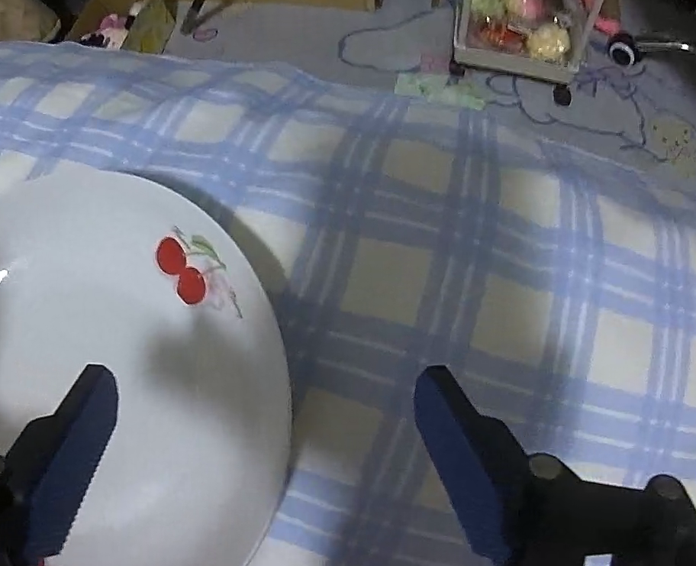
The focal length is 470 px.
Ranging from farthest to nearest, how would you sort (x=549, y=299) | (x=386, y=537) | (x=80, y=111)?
1. (x=80, y=111)
2. (x=549, y=299)
3. (x=386, y=537)

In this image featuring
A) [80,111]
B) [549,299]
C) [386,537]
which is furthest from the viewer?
[80,111]

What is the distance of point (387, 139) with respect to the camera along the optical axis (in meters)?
0.202

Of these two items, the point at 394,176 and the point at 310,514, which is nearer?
the point at 310,514

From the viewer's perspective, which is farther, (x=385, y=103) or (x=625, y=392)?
(x=385, y=103)

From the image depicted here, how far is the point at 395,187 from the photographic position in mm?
184

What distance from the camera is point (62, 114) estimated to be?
208 millimetres

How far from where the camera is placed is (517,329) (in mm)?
165

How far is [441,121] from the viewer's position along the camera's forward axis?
0.227 metres

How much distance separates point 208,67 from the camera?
25.5 cm

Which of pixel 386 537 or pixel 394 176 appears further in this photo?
pixel 394 176

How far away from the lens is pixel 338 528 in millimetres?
148

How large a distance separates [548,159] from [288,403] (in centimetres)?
17.0

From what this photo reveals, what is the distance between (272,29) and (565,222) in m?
0.723

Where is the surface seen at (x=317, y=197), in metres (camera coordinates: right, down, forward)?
(-0.012, -0.034, 0.183)

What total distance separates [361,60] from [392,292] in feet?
2.090

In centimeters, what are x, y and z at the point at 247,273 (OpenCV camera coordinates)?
(-3.3, -0.3, 15.5)

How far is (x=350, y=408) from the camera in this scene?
0.518ft

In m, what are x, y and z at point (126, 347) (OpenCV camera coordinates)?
(-0.086, 0.027, 0.170)

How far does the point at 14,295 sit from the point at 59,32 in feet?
2.961

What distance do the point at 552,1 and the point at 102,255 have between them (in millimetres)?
750

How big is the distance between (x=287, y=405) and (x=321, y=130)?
0.403 ft

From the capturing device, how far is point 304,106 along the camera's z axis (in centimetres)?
22.3
